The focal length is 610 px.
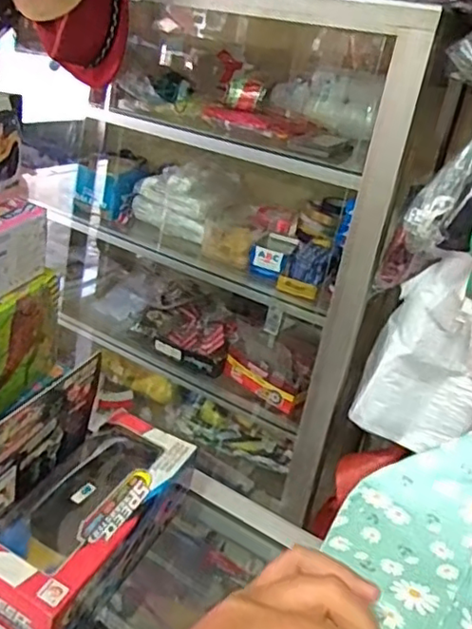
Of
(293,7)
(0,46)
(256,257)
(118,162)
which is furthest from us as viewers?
(118,162)

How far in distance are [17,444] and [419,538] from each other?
0.267 metres

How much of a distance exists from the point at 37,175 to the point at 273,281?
79.70 inches

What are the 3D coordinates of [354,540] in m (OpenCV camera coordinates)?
(0.058, 0.111, 0.327)

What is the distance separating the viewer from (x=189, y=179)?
1.085m

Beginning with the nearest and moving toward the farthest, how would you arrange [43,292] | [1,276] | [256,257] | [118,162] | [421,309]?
[1,276] < [43,292] < [421,309] < [256,257] < [118,162]

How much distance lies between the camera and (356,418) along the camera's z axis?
3.088 feet

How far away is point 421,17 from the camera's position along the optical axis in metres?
0.721

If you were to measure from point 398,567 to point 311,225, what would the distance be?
92.3 cm

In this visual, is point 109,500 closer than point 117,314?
Yes

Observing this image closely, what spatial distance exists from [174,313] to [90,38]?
0.567 m

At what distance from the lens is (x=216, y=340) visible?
1182 millimetres

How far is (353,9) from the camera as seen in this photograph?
2.560 ft

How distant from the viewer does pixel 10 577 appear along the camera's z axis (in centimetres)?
40.4

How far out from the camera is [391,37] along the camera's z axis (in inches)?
29.72

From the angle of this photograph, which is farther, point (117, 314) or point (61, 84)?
point (61, 84)

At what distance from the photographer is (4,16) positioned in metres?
0.984

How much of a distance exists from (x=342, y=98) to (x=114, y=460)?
0.823m

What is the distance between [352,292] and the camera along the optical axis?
0.905 metres

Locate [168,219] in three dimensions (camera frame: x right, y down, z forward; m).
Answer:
(-0.128, -0.182, 1.132)

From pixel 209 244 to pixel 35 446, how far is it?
2.179 feet

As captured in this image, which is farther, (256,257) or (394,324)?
(256,257)

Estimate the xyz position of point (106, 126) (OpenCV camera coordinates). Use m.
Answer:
(-0.322, -0.468, 1.449)
